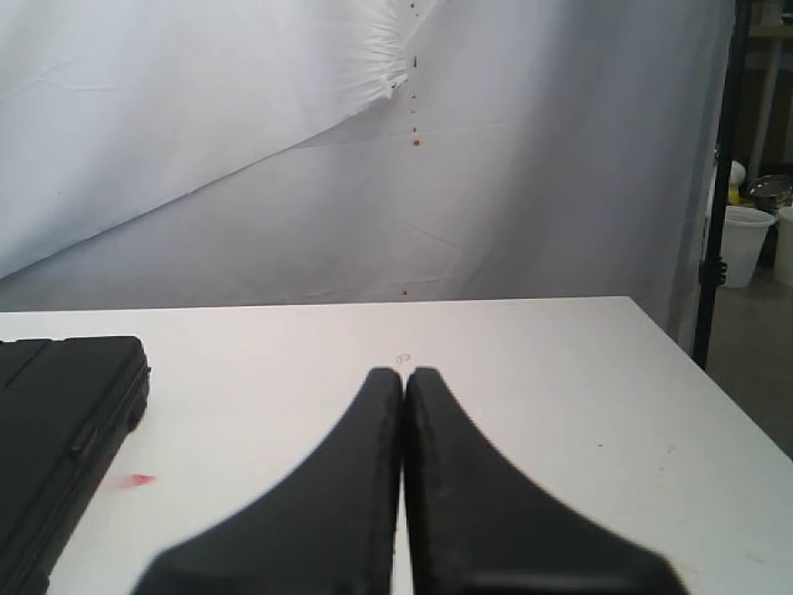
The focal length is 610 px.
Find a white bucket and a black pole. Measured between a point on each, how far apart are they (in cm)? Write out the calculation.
White bucket: pixel (747, 226), depth ≈ 264.0 cm
Black pole: pixel (711, 269), depth ≈ 102.0 cm
Difference across the image ≈ 100.4 cm
Depth difference = 264.0 - 102.0 = 162.0 cm
Total distance = √(difference across the image² + depth difference²) = √(100.4² + 162.0²) = 190.6 cm
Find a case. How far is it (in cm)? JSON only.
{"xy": [72, 393], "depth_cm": 44.5}
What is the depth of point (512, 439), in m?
0.496
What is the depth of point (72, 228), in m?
0.981
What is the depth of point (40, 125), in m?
0.919
